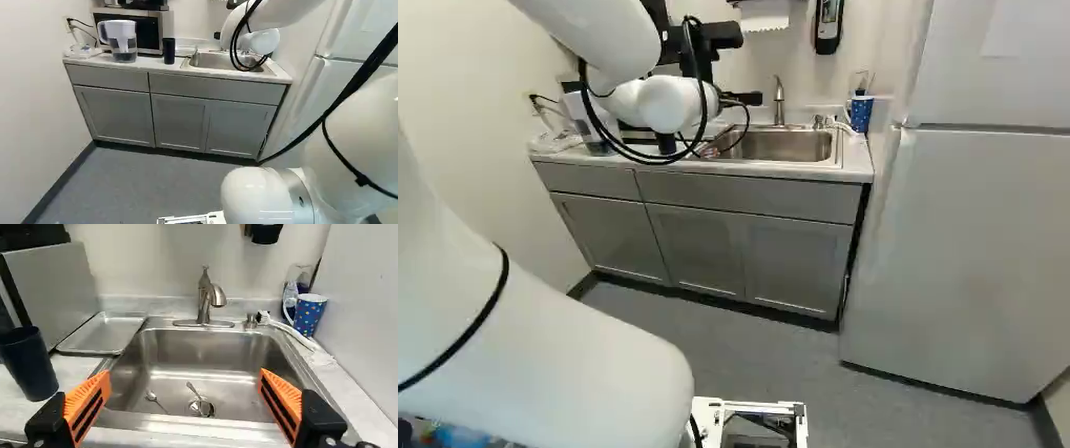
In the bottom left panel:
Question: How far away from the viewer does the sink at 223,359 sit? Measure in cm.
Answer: 79.0 cm

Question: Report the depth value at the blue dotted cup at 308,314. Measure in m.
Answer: 0.650 m

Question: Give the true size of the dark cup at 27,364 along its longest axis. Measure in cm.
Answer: 18.2 cm

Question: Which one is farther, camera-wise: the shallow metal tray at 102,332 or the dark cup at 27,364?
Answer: the shallow metal tray

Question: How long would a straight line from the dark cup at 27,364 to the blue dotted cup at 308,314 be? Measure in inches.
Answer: 32.3 in

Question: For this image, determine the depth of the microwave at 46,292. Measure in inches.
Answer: 21.9 in

